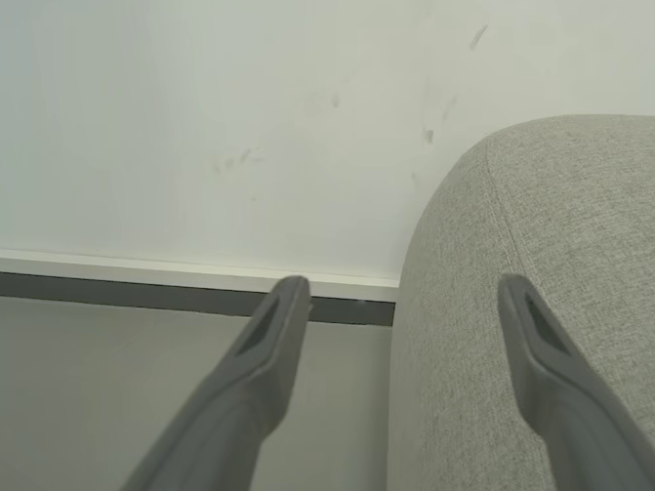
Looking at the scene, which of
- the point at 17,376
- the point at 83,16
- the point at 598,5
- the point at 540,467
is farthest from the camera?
the point at 17,376

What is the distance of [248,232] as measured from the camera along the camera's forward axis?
1.752 ft

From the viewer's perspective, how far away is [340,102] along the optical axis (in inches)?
17.37

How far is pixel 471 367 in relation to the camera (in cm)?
16.6

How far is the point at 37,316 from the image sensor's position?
2.011 feet

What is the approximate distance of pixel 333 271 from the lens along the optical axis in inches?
21.31

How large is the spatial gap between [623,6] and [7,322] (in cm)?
71.5

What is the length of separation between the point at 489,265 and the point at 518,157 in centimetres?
7.8

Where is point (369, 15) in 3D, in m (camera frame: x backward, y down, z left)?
(-0.399, -0.190, -0.035)

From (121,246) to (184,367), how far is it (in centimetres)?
15.2

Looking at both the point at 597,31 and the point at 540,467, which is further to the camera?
the point at 597,31

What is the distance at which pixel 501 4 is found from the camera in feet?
1.224

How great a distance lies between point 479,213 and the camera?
0.734 feet

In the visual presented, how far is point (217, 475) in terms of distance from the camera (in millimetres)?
67

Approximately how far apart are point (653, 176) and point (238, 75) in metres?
0.360

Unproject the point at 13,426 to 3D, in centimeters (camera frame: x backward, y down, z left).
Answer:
(-49.4, 17.4, 29.9)

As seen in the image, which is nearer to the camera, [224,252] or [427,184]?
[427,184]

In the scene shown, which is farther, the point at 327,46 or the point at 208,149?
the point at 208,149

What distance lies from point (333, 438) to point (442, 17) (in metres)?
0.397

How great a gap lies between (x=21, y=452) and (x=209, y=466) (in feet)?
1.662

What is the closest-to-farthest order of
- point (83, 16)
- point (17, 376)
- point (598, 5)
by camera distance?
point (598, 5), point (83, 16), point (17, 376)

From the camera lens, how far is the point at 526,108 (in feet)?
1.346

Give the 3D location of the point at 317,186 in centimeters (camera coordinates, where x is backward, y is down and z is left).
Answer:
(-49.0, -5.9, 0.8)
